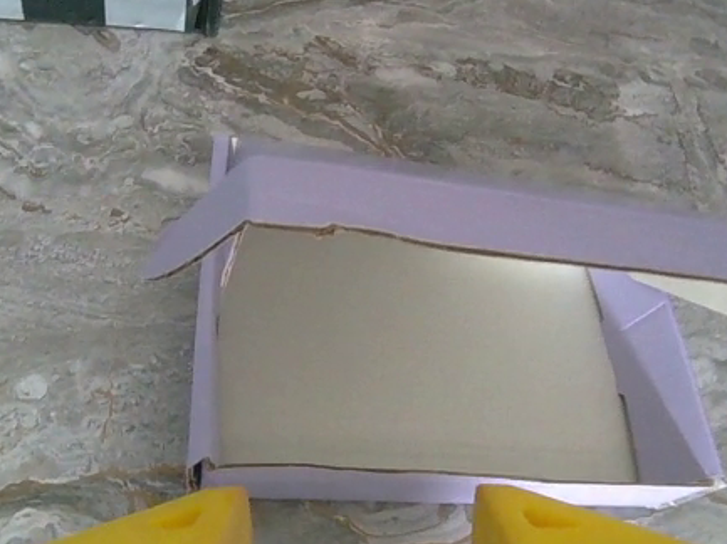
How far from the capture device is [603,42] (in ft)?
1.56

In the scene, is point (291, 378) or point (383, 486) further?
point (291, 378)

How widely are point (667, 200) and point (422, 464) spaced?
0.787 ft

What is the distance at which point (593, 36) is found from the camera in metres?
0.47

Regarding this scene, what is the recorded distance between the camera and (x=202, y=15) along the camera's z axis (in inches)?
14.04

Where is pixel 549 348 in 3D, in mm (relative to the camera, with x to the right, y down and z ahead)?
(89, 37, 317)

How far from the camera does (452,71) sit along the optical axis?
1.342 ft

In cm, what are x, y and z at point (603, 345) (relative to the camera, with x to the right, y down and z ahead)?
(11.9, 3.6, 32.8)

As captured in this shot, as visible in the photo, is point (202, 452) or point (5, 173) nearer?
point (202, 452)

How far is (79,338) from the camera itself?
0.26 metres

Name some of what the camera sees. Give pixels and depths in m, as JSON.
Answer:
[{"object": "paper box", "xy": [427, 360], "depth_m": 0.295}]

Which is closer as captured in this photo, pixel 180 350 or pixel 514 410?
pixel 180 350

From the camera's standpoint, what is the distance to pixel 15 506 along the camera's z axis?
0.22 meters

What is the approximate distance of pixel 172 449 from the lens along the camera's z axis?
244 mm

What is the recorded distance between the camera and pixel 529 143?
393 mm

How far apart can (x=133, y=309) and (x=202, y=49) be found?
16.4cm

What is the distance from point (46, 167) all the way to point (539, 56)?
12.48 inches

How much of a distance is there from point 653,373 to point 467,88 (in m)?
0.20
